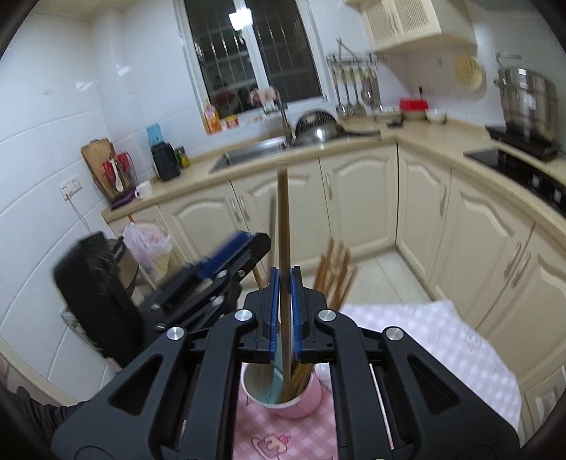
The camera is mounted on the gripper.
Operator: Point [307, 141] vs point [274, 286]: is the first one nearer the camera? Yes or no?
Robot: No
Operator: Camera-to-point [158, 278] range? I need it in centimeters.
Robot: 107.1
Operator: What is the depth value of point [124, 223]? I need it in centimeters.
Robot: 103.6
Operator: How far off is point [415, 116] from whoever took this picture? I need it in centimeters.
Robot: 120.3
